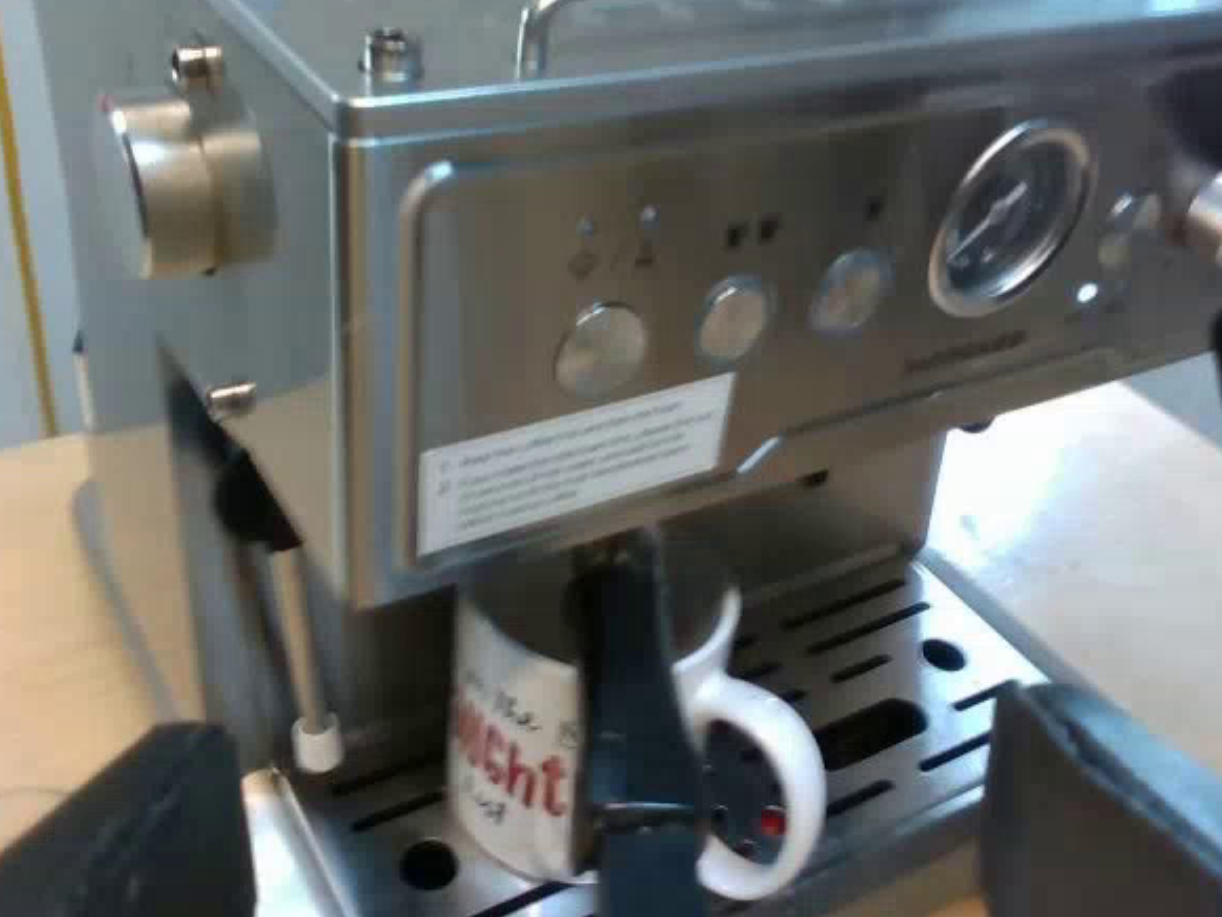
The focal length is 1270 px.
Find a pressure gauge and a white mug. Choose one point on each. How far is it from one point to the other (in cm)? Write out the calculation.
Pressure gauge: at (1014, 213), depth ≈ 27.8 cm
White mug: at (518, 745), depth ≈ 36.1 cm
Gap across the image ≈ 17.2 cm
Depth gap = 36.1 − 27.8 = 8.3 cm
Distance = √(gap across the image² + depth gap²) = √(17.2² + 8.3²) = 19.1 cm
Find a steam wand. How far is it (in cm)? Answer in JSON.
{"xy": [297, 629], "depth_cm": 36.2}
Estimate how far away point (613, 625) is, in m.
0.284
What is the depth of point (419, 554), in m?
0.237
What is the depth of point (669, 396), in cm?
24.8
